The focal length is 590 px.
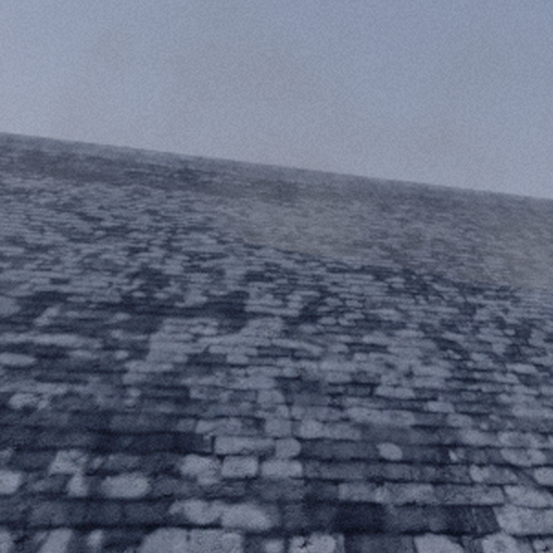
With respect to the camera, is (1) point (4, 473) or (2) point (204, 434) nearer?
(1) point (4, 473)

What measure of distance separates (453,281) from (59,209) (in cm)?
582

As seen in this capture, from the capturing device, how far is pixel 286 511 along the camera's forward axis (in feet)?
14.5

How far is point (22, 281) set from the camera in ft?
23.4

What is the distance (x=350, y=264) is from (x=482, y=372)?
2743 mm

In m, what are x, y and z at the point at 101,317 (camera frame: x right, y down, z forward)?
(-1.83, 0.46, 6.55)

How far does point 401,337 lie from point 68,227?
16.0 ft

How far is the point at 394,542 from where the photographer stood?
4212 mm

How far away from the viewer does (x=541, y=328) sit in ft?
23.2

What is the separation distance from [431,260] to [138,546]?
6031mm

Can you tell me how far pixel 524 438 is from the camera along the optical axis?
17.4 feet

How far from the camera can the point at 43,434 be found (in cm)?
493

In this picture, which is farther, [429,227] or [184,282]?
[429,227]

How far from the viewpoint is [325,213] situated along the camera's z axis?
397 inches

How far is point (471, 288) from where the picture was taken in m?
7.95

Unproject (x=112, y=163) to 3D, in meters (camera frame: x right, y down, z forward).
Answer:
(-2.81, -1.94, 10.95)

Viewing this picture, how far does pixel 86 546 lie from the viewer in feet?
13.4

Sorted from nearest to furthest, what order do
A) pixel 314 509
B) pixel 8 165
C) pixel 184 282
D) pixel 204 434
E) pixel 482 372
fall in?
1. pixel 314 509
2. pixel 204 434
3. pixel 482 372
4. pixel 184 282
5. pixel 8 165

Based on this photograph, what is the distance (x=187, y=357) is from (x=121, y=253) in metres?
2.55

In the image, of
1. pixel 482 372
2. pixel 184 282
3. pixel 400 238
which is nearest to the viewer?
pixel 482 372

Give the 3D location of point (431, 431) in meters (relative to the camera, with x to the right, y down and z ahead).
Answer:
(1.47, 1.46, 5.29)

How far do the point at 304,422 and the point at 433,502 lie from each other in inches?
52.9

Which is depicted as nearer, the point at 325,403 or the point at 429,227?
the point at 325,403
